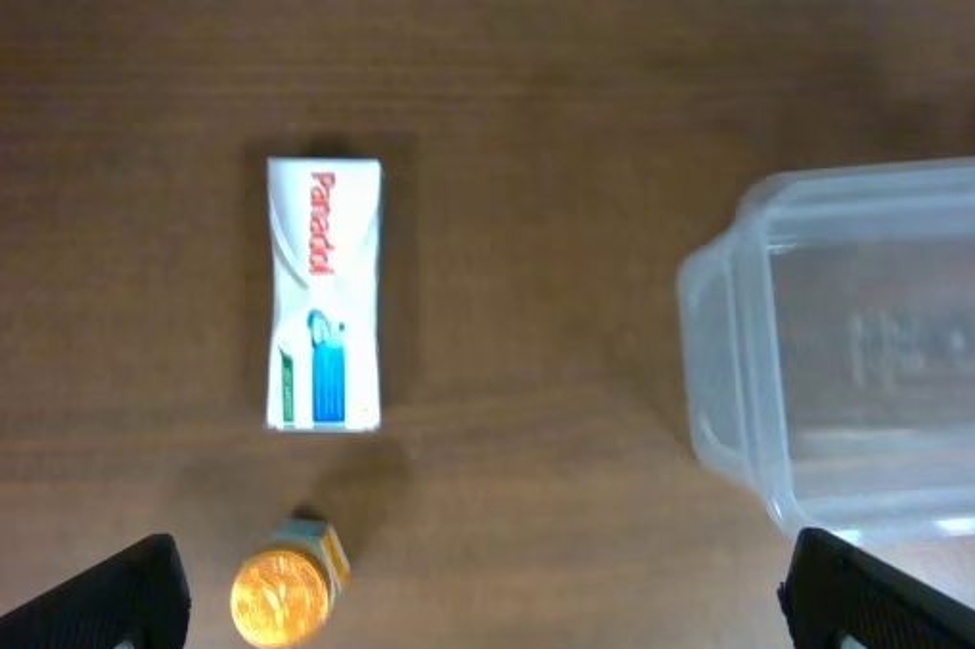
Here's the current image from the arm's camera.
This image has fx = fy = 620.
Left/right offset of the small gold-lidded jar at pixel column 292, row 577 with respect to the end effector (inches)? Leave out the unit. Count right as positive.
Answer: -3.1
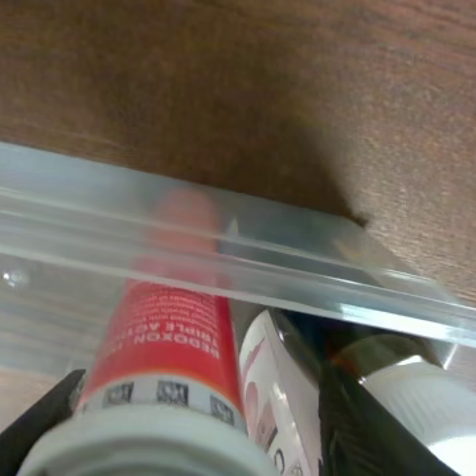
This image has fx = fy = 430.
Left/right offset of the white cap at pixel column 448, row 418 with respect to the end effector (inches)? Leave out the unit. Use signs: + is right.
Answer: 1.9
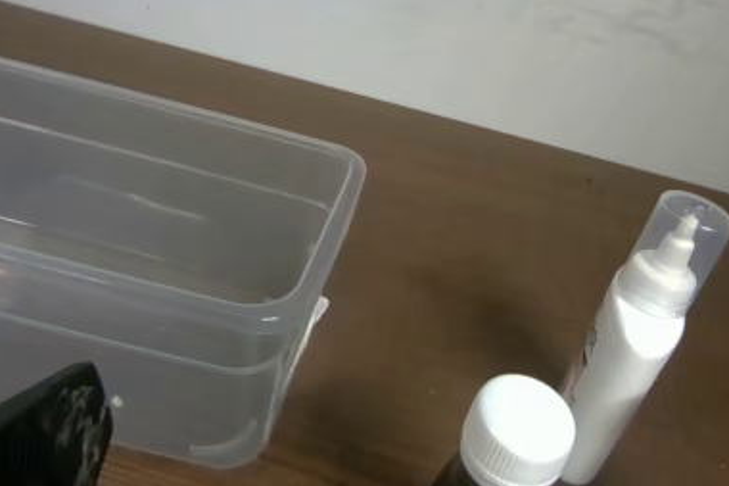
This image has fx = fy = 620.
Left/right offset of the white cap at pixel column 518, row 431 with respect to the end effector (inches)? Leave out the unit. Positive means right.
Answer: 1.2
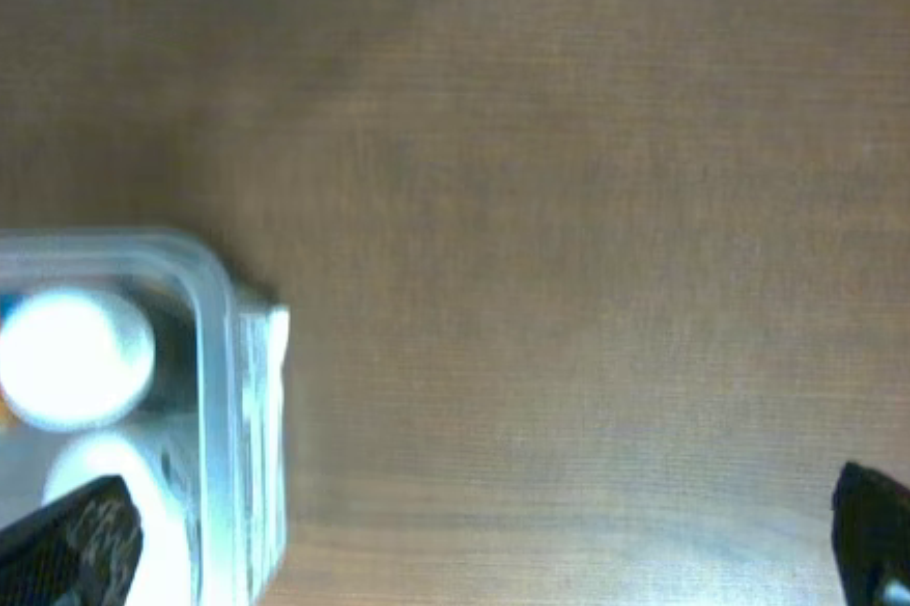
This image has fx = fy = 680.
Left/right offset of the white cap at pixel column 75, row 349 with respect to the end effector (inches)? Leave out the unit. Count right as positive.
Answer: -3.5
